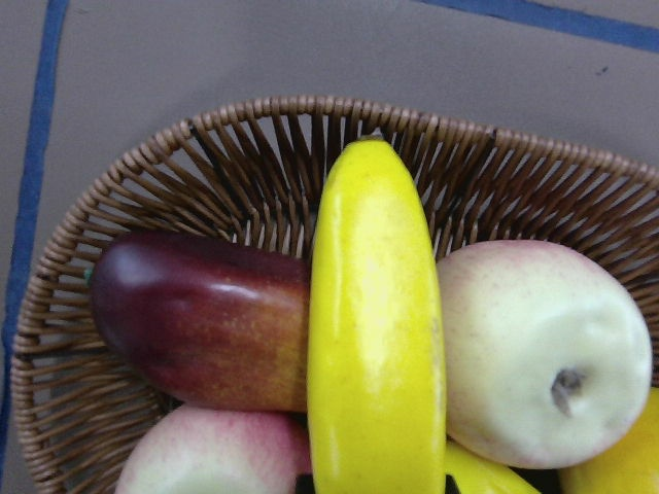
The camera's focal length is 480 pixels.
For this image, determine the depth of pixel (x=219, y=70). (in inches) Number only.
8.3
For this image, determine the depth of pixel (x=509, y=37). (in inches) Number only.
8.2
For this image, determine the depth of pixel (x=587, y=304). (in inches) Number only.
5.8
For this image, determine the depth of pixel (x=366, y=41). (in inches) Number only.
8.3
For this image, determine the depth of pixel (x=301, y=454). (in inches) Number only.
6.4
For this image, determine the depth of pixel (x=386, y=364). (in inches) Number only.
5.1
